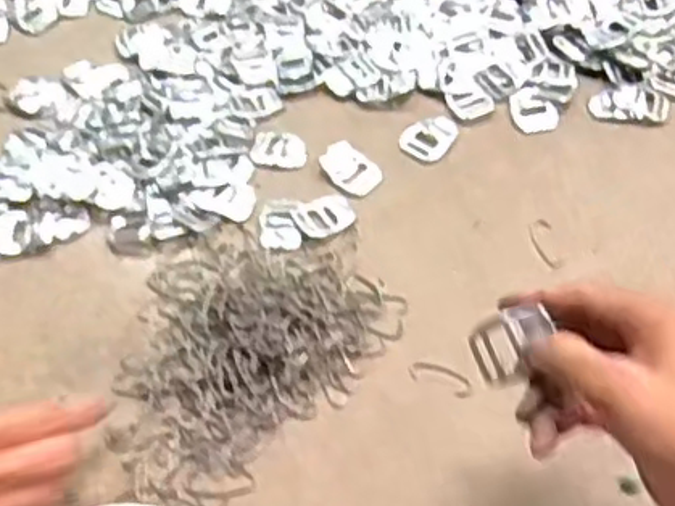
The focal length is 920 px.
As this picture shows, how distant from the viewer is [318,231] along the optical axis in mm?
592

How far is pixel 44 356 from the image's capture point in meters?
0.563

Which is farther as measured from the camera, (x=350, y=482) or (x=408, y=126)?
(x=408, y=126)

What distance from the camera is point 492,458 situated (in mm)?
487

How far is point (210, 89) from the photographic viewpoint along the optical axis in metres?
0.682

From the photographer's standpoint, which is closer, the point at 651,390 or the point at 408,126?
the point at 651,390

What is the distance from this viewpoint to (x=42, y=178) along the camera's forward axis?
63.5cm

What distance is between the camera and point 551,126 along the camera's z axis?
63.1cm

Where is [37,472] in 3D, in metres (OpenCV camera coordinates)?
(-0.142, 0.104, 0.454)

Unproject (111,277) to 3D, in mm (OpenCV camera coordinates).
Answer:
(-141, 15, 592)

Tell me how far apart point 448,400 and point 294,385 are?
3.42 inches

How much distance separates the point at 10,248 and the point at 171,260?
0.106 metres

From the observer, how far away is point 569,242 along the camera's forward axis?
56.7cm

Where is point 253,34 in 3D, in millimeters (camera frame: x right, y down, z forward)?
(-64, -168, 711)

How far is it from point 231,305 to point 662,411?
279 mm

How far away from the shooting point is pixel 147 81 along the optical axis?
69.0 centimetres

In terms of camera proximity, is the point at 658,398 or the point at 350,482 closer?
the point at 658,398

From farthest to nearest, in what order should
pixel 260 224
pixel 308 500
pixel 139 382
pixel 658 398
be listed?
pixel 260 224 > pixel 139 382 > pixel 308 500 > pixel 658 398

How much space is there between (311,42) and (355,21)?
0.038 metres

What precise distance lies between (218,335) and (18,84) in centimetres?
29.4

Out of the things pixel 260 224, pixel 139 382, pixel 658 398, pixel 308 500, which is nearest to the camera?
pixel 658 398

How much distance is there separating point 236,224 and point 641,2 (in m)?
0.347

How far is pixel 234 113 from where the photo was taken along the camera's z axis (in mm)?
664
